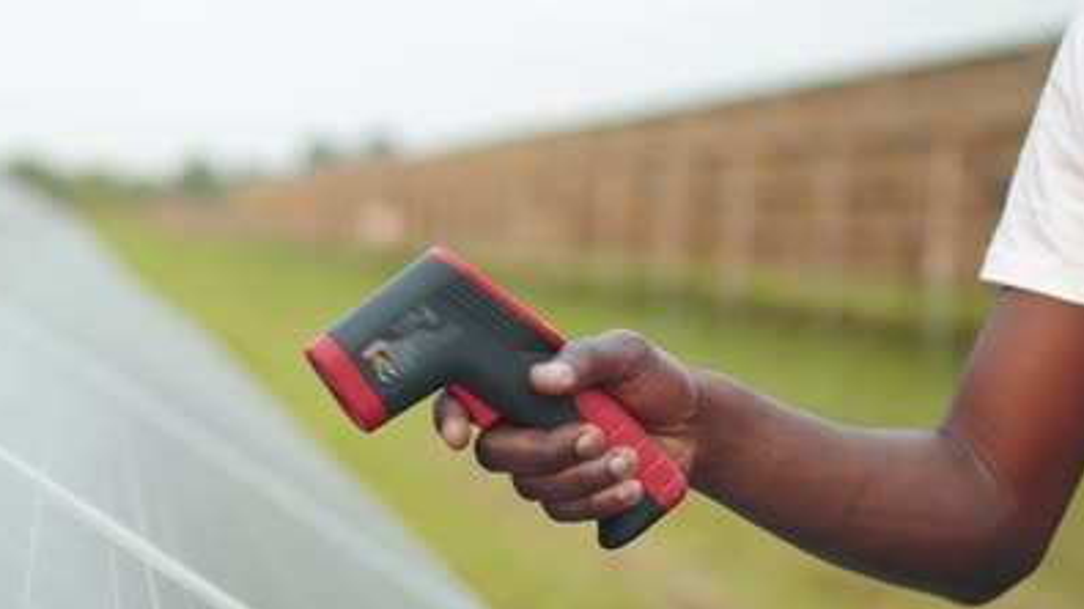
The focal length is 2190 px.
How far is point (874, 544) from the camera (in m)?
1.087
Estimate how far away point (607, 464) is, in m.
0.981
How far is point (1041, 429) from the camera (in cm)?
105.7
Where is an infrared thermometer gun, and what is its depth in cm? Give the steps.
Location: (476, 371)
Edge pixels: (352, 311), (687, 484)
Span in pixels = √((687 − 352)² + (484 − 311)²) = 377 px
Physical span ≈ 16.5 cm
Distance = focal length × physical span / span in pixels = 2190 × 16.5 / 377 = 95.8 cm
